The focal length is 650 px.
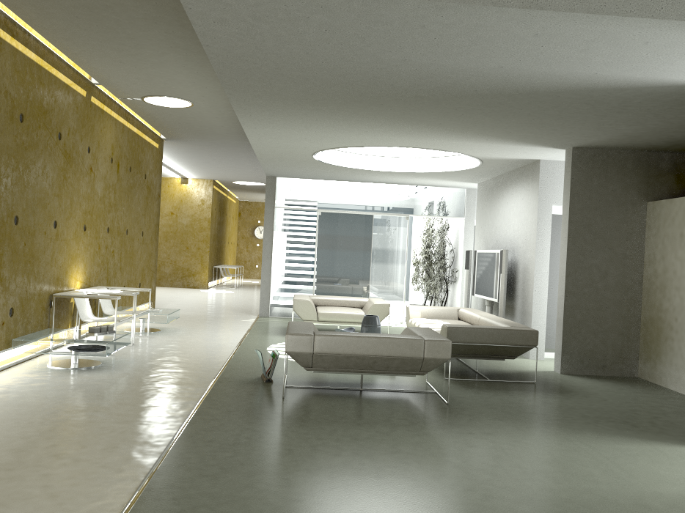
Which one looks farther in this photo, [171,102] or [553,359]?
[171,102]

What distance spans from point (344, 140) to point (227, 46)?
11.9 ft

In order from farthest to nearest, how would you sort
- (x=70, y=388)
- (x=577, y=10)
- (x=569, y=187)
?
1. (x=569, y=187)
2. (x=70, y=388)
3. (x=577, y=10)

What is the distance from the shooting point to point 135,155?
10.6m

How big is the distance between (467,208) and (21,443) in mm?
9944

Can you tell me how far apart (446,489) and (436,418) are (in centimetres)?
164

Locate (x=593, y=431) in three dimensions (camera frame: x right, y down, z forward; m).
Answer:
(1.98, 1.38, 5.12)

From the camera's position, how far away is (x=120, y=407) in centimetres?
511

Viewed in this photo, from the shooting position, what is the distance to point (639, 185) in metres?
7.76

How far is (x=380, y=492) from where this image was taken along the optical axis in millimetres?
3558

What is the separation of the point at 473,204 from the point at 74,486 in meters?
10.4

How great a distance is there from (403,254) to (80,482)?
9.57 m

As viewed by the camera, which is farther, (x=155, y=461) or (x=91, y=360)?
(x=91, y=360)

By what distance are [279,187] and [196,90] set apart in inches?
167

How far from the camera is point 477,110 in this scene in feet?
19.9

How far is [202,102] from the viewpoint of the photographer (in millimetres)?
9124

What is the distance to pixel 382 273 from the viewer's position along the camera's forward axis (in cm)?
1260

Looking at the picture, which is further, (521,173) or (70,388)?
(521,173)

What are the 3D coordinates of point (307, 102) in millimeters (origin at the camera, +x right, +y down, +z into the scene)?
(-328, -1453, 6118)

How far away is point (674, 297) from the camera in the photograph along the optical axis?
23.3 feet

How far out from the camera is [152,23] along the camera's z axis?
594 centimetres

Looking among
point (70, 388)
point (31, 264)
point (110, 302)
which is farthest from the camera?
point (110, 302)

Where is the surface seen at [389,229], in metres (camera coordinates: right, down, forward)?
(0.92, -0.53, 12.60)
